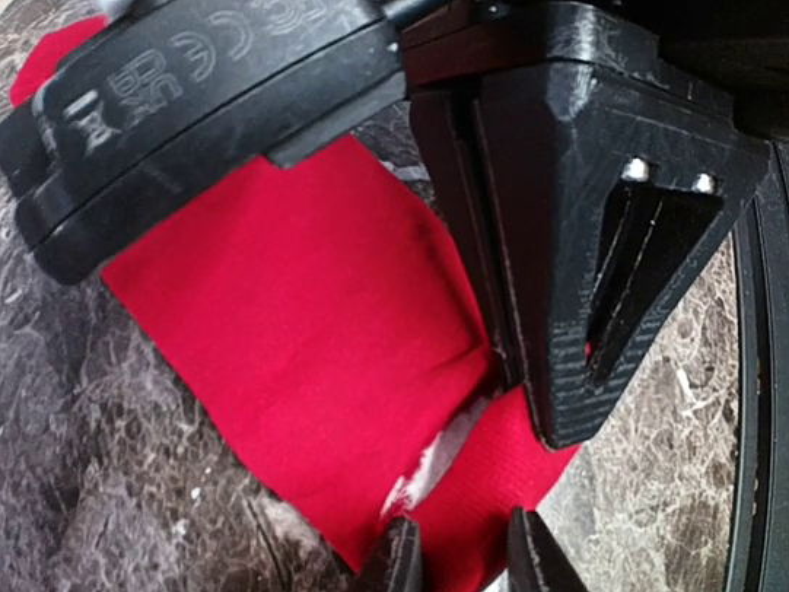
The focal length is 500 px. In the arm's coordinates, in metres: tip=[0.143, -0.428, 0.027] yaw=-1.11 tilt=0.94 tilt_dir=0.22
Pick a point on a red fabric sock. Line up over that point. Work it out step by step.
Red fabric sock: at (305, 296)
Where the gripper would land: (460, 529)
Error right in the image ≈ -0.035 m
Error up in the image ≈ 0.052 m
Image right, in the arm's axes = (cos(yaw), sin(yaw)) = (cos(-1.11), sin(-1.11)) = (0.445, -0.896)
Image up, in the arm's axes = (-sin(yaw), cos(yaw)) = (0.896, 0.445)
Move = error right × image right + error up × image up = -0.035 × (0.445, -0.896) + 0.052 × (0.896, 0.445) = (0.031, 0.055) m
Goal = tip + move = (0.143, -0.428) + (0.031, 0.055) = (0.174, -0.373) m
Distance to move = √(0.031² + 0.055²) = 0.063 m
Already lined up (within 0.02 m)? 0.063 ≥ 0.02, so no
